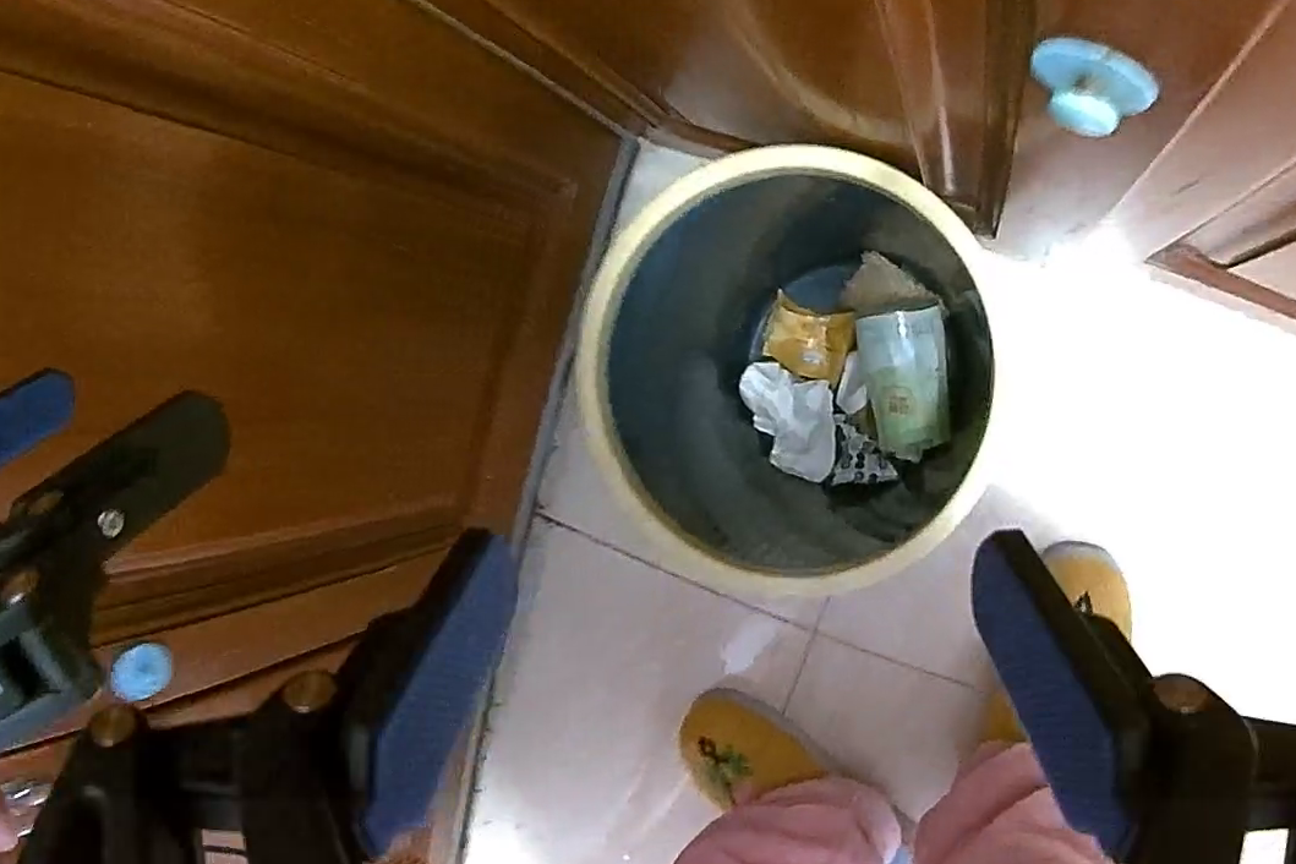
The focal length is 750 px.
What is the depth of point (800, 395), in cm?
60.4
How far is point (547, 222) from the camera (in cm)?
56.5
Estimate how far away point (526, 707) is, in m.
0.694
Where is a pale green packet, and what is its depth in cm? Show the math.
Pixel: (906, 361)
Opposite edges: (897, 310), (916, 458)
Size in the image = sqrt((916 - 897)^2 + (458 - 310)^2) = 149 px
Actual size ≈ 11.1 cm
Depth = focal length * actual size / size in the image = 750 * 11.1 / 149 = 55.9 cm
